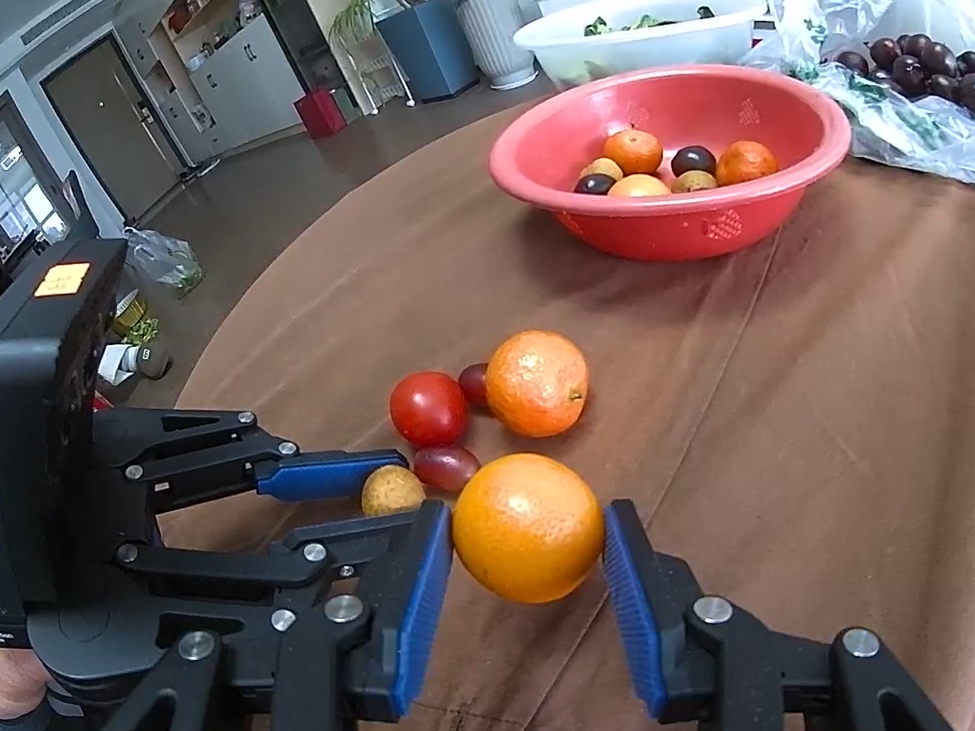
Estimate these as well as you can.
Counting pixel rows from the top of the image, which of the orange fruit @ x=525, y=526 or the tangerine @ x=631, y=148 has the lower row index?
The tangerine
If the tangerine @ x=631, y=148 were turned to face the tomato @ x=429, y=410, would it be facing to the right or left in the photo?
Left
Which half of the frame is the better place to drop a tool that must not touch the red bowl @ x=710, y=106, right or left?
Left
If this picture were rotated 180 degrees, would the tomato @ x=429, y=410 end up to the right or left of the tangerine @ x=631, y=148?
Right
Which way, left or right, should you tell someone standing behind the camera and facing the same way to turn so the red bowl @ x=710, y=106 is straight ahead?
Right
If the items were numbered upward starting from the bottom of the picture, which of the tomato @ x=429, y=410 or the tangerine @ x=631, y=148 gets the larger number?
The tangerine
